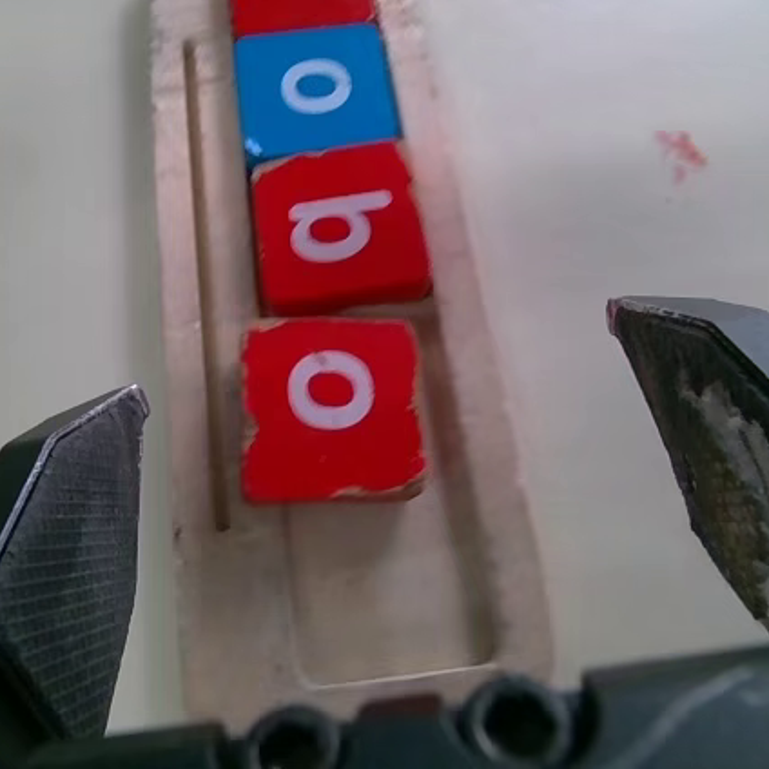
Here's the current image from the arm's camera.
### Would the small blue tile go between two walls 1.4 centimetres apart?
no

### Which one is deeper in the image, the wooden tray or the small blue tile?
The small blue tile is more distant.

